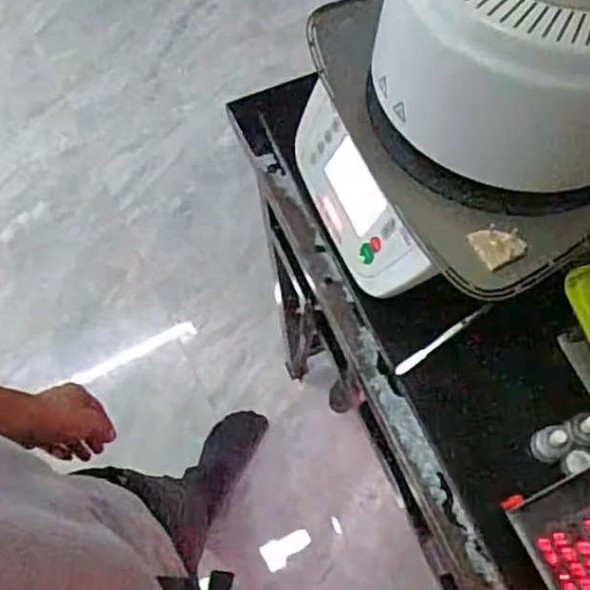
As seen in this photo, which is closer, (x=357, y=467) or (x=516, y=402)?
(x=516, y=402)

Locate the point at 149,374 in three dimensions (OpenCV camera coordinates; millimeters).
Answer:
(-318, 173, 1472)

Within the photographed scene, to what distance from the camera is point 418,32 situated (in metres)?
0.53

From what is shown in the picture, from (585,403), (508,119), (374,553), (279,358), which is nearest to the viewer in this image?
(508,119)

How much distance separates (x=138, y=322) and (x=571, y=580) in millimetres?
1162

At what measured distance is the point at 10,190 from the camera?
174.7 centimetres

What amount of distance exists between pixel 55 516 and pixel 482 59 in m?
0.43

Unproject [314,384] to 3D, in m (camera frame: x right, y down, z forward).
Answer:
(0.043, 0.195, 1.457)

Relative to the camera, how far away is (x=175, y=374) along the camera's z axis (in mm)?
1479

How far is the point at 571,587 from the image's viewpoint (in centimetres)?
55.5

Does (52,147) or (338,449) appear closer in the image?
(338,449)

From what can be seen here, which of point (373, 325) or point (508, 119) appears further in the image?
point (373, 325)

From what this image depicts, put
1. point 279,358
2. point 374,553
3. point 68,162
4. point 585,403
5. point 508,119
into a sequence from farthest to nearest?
1. point 68,162
2. point 279,358
3. point 374,553
4. point 585,403
5. point 508,119

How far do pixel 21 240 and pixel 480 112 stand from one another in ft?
4.48

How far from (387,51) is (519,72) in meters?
0.13

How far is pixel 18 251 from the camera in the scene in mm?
1616

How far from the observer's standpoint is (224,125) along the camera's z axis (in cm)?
180.9

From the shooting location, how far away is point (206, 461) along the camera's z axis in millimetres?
1361

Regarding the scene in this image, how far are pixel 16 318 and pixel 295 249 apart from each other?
3.164 feet

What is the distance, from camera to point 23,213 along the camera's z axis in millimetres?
1674

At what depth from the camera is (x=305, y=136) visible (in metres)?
0.77

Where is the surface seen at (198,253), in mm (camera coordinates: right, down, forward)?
(-238, -103, 1662)

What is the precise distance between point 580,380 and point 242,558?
2.826 ft
